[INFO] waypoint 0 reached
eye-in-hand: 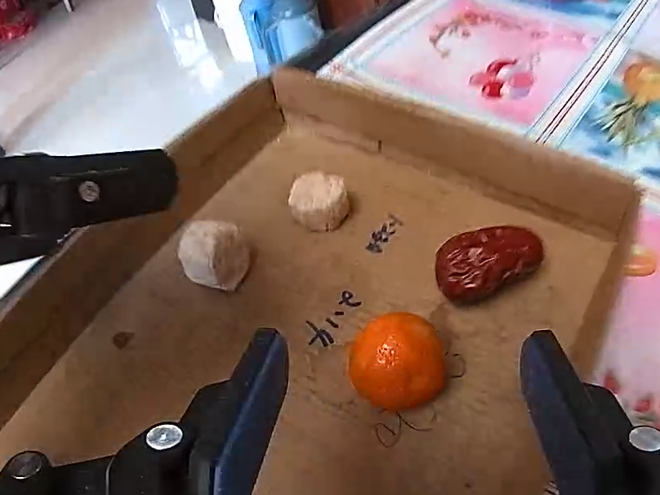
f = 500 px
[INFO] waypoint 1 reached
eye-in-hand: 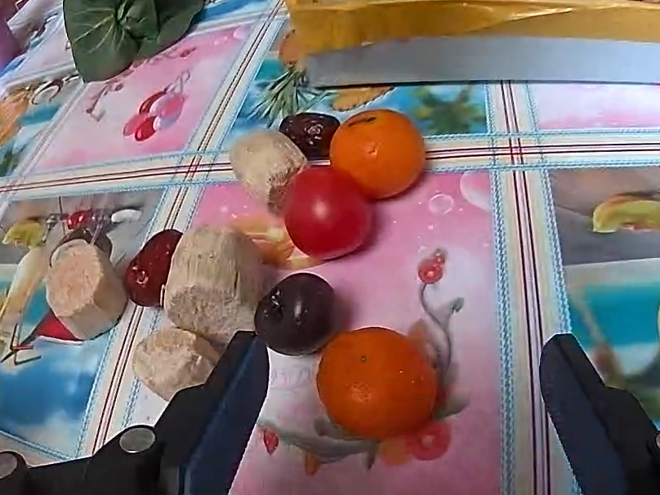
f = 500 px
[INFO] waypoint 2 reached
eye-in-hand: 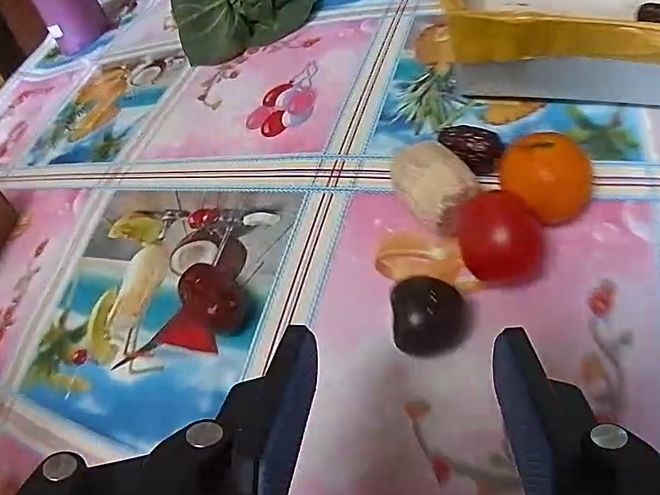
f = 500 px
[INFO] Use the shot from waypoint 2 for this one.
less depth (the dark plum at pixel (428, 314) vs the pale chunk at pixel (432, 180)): dark plum
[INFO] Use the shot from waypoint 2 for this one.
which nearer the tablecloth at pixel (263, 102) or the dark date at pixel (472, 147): dark date
